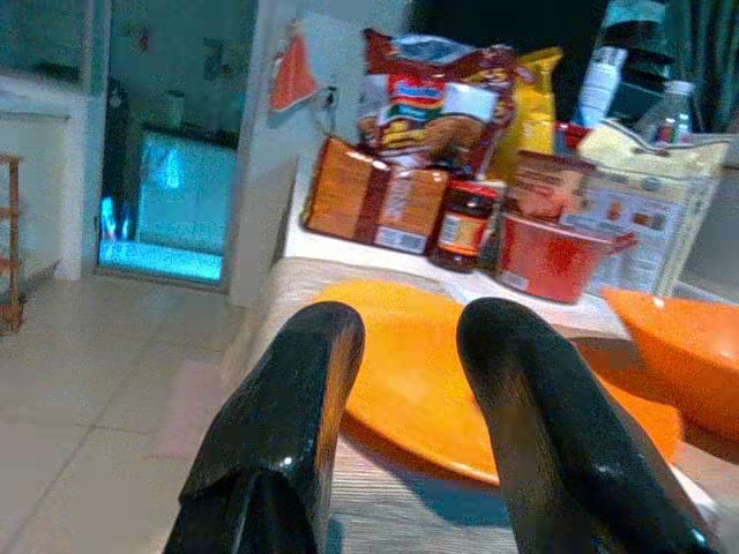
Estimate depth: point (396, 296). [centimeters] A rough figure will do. 34
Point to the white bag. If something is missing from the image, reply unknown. (647, 185)
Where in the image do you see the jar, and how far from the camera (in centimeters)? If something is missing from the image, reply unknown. (462, 229), 56 cm
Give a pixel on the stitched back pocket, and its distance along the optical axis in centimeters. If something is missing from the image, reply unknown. unknown
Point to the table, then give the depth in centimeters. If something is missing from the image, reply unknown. (346, 248), 57 cm
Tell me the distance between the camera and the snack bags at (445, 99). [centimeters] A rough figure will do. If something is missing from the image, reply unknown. 57
